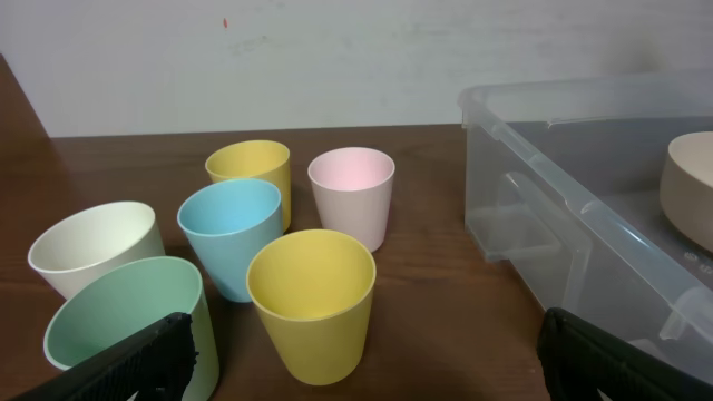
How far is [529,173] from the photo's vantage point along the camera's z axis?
0.760 feet

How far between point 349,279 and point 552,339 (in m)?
0.171

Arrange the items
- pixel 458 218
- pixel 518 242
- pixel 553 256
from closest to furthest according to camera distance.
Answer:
pixel 553 256 → pixel 518 242 → pixel 458 218

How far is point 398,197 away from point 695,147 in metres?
0.273

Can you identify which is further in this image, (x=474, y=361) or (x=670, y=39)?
(x=670, y=39)

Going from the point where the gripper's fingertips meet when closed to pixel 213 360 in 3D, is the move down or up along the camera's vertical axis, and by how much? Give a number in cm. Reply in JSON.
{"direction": "down", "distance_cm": 7.0}

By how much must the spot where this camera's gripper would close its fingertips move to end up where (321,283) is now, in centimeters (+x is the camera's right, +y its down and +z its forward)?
(-2.6, 2.5, 16.2)

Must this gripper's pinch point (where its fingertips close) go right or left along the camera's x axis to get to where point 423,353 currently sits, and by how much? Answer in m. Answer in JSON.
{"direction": "right", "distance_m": 0.048}

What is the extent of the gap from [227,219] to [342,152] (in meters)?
0.122

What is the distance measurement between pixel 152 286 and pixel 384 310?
0.554 ft

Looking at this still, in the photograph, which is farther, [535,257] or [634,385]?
[535,257]

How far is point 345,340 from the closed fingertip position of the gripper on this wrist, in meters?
0.126

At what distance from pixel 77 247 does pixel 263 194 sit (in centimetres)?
14.3

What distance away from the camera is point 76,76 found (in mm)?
545

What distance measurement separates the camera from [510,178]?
26.5 cm

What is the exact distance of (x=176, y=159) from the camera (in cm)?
52.1

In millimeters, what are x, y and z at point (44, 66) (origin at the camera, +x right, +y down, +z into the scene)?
(-473, -203, 538)

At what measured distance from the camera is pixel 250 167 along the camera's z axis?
36.6cm

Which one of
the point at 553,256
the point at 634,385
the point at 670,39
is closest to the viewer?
the point at 634,385

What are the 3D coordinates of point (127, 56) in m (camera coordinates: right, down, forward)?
(-0.342, -0.215, 0.530)

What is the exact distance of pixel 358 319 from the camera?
208 mm

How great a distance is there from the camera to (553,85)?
0.324 meters

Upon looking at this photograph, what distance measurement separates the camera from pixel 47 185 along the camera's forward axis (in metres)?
0.473

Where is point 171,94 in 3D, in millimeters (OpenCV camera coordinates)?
(-294, -168, 562)

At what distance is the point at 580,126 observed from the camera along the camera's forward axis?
0.346 m

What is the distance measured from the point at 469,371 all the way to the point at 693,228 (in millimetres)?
238
